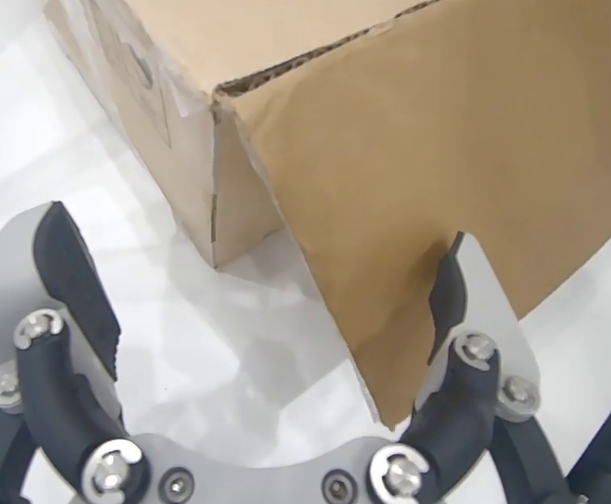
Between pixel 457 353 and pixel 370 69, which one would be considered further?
pixel 370 69

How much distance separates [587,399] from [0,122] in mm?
436

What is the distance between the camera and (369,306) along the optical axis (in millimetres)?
135

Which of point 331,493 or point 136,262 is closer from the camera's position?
point 331,493

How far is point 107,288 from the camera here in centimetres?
22.3

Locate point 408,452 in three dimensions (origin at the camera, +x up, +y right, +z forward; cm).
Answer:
(-3.2, 1.6, 6.6)

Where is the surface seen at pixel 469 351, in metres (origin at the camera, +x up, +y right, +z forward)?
(-0.021, 0.035, 0.091)

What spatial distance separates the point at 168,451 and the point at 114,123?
244 mm

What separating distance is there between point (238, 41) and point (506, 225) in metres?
0.121

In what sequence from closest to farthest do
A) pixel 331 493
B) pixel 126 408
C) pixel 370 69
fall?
pixel 331 493 → pixel 370 69 → pixel 126 408

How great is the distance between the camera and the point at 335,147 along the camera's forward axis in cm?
11.2

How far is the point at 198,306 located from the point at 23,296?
0.520 ft

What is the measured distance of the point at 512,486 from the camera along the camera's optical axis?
0.082 m

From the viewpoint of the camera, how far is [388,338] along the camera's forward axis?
14.5cm

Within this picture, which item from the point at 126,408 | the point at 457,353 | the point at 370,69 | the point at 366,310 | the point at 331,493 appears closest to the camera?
the point at 331,493

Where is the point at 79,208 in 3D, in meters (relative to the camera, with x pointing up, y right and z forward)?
(0.027, -0.146, 0.233)

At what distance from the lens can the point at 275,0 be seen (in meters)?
0.114

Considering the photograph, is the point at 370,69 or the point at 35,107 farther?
the point at 35,107

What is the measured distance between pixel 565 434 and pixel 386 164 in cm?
23.7

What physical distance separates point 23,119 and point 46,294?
0.242m

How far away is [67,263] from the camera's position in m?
0.092

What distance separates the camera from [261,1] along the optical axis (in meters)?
0.113

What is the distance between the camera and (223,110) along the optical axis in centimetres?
10.0
